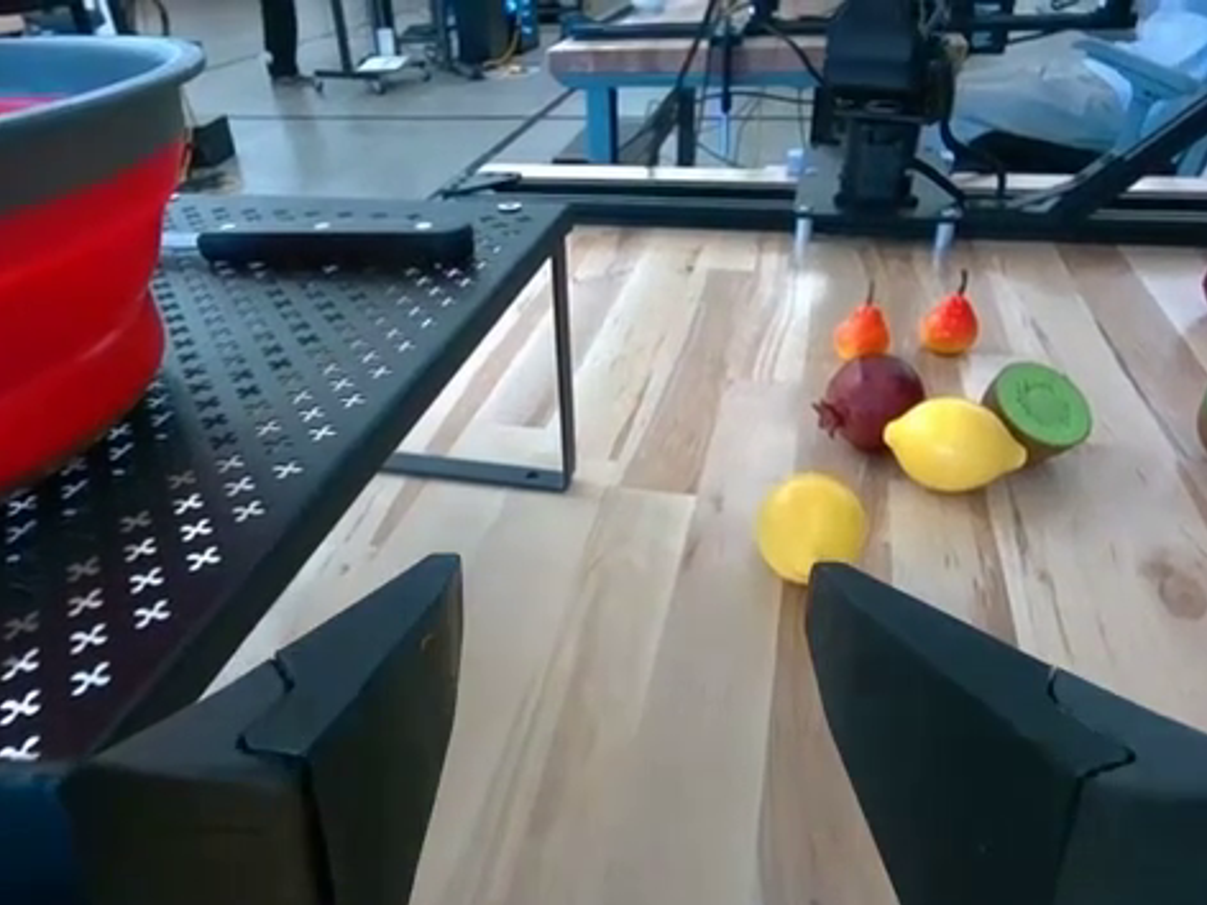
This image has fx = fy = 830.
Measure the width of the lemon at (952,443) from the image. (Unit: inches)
around 1.8 inches
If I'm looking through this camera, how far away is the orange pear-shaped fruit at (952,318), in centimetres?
around 48.9 centimetres
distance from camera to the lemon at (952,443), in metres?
around 0.371 metres
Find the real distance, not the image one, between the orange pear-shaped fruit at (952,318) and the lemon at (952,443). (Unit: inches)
around 6.0 inches
